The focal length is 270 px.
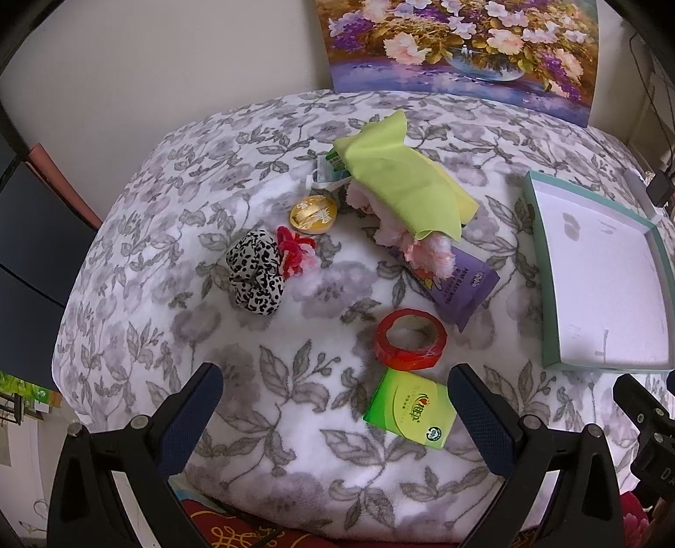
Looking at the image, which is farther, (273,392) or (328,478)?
(273,392)

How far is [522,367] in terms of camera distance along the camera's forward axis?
183 mm

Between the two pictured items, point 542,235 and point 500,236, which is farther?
point 500,236

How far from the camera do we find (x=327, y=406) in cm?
19.9

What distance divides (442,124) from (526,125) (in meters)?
0.19

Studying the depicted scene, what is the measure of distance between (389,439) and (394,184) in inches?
7.58

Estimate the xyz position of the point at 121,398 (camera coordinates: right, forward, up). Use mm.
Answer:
(-273, 225, -153)

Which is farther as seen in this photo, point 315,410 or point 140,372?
point 140,372

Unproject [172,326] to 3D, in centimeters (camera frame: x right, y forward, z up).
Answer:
(-19.1, 26.2, -5.8)

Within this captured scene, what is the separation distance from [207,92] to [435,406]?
0.78 m

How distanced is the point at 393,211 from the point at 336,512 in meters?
0.23

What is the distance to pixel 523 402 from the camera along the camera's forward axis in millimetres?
168

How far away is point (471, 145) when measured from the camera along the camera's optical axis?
32.4cm

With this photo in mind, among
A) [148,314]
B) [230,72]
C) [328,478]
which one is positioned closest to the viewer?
[328,478]

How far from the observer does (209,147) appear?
1.471 ft

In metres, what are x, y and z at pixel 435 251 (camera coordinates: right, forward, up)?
(0.066, 0.172, 0.016)

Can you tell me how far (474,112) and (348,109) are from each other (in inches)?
9.07

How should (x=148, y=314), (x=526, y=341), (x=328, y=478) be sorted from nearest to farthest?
1. (x=328, y=478)
2. (x=526, y=341)
3. (x=148, y=314)

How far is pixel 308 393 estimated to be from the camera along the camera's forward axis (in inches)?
8.16

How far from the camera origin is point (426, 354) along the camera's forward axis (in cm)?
17.6

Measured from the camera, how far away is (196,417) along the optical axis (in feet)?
0.25

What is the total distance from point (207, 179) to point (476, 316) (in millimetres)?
430

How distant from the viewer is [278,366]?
223 mm
